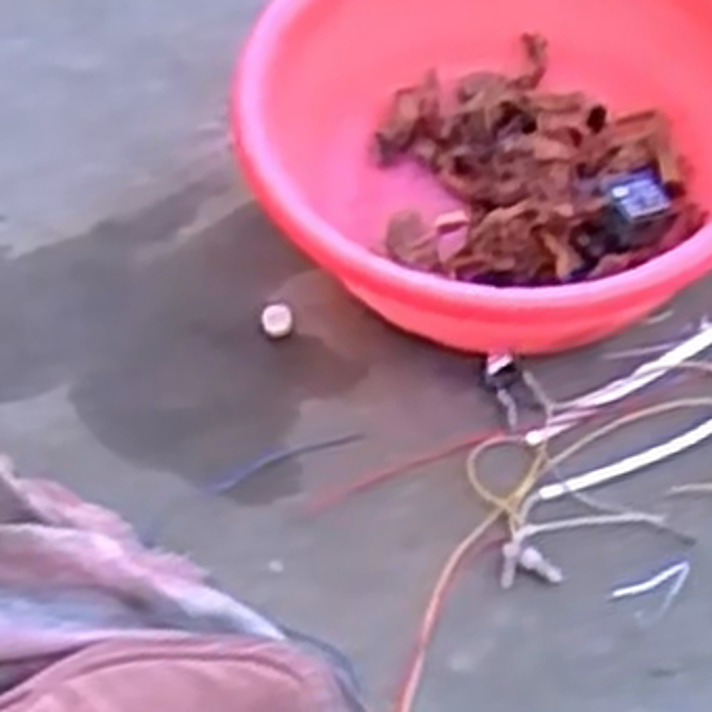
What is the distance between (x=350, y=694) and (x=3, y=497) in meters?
0.19

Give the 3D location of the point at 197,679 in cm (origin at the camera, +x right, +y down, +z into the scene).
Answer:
(-6.6, 13.5, 66.1)

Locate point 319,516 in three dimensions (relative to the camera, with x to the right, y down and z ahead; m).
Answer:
(-0.017, 0.074, 0.729)

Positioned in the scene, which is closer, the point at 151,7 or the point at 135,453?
the point at 135,453

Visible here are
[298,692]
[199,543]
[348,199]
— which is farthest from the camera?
[348,199]

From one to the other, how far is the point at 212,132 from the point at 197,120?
0.039 feet

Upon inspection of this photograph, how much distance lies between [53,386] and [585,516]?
0.900ft

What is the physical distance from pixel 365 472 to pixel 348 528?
0.03 meters

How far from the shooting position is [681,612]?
2.232ft

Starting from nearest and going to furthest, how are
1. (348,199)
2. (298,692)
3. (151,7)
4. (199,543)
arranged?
(298,692), (199,543), (348,199), (151,7)

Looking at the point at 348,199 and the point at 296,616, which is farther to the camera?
the point at 348,199

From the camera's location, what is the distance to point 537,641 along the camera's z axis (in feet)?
2.24

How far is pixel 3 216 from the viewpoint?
84.9cm

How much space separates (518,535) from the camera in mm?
705

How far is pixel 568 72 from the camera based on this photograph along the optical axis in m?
0.82

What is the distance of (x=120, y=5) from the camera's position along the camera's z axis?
0.92m

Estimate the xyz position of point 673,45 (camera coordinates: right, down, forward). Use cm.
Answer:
(15.8, -15.5, 76.7)

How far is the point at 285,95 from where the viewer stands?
0.81 metres

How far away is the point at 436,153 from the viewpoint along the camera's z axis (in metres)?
0.81

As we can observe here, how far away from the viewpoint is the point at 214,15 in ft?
2.90

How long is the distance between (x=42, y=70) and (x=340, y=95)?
0.629 feet

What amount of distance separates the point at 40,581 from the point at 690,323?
32.5cm

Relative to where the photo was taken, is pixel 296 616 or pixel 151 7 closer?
pixel 296 616
